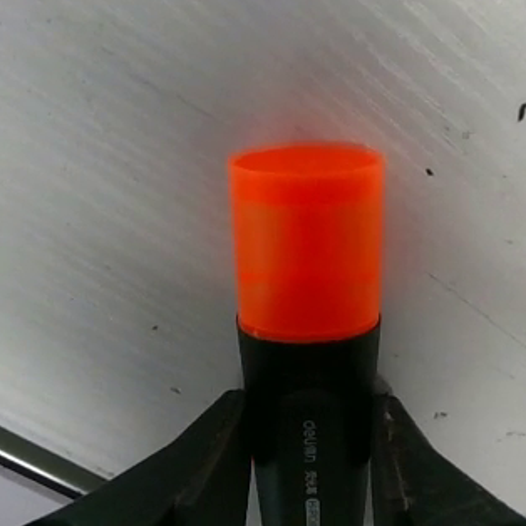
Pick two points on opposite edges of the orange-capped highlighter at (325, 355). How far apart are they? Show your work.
True span ~ 2.6 cm
Endpoints: (242, 355), (376, 355)
Apparent span = 376 - 242 = 134 px
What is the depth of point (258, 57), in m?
0.109
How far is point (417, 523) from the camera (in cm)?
7.6
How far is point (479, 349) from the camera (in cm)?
13.9
